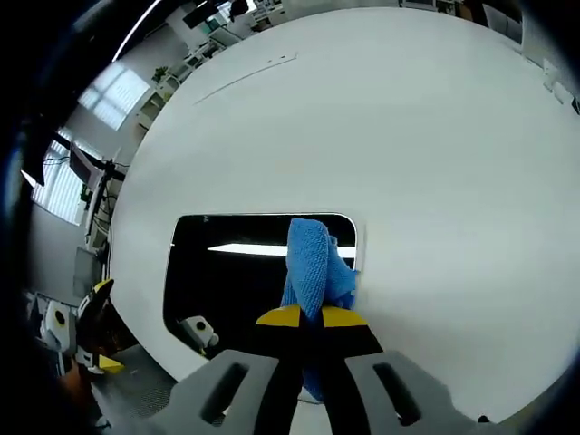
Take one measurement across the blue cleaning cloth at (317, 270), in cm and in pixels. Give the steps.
Physical size ≈ 4.1 cm
Opposite edges: (287, 267), (355, 274)
Size in pixels = √((355 − 287)² + (274 − 267)²) = 68 px
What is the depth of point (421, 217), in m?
0.124
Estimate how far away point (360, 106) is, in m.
0.181
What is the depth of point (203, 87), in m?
0.446
